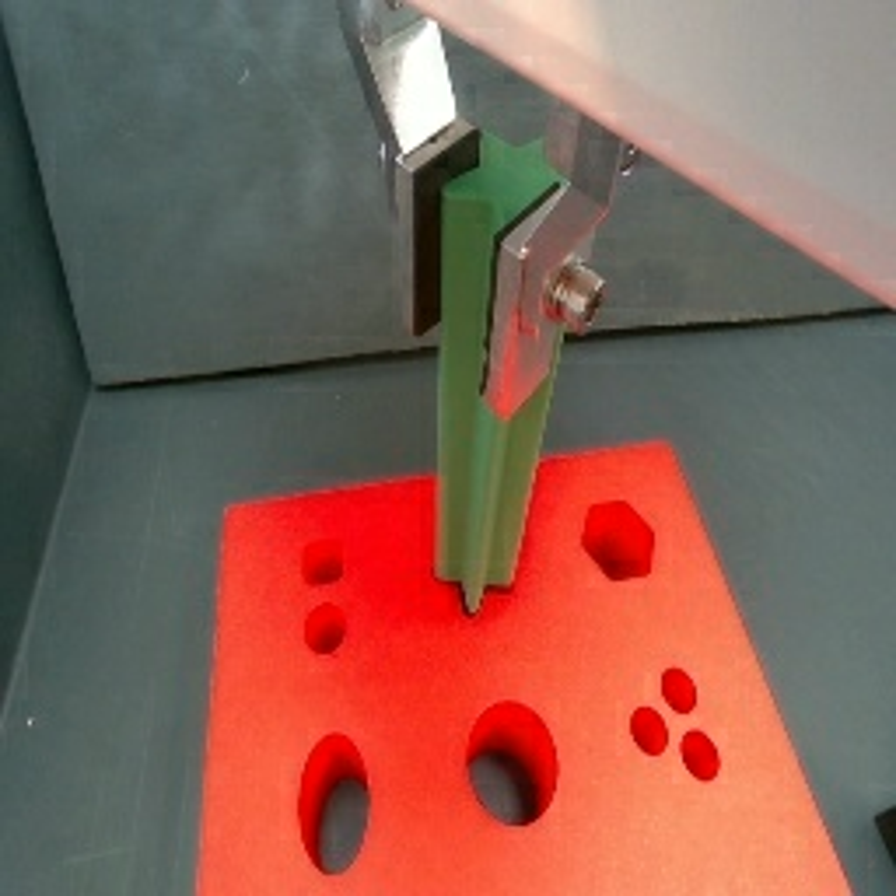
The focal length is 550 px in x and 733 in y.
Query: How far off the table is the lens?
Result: 273 mm
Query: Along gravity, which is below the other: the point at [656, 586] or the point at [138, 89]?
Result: the point at [656, 586]
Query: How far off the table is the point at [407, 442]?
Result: 0 mm
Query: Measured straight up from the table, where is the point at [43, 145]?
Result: 92 mm
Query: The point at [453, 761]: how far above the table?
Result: 50 mm
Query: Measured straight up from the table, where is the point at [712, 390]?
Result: 0 mm
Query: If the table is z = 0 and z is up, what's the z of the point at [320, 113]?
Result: 99 mm
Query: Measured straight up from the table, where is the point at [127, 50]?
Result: 122 mm
